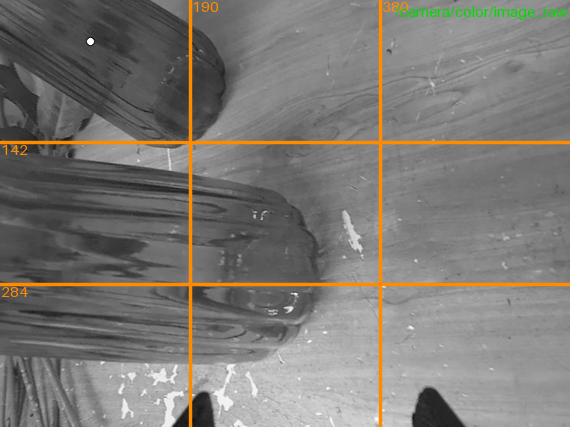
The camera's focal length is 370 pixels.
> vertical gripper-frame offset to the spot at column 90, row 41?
2.6 inches up.
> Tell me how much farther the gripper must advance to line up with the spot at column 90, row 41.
Approximately 7.5 inches.
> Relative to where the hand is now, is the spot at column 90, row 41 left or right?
Left.
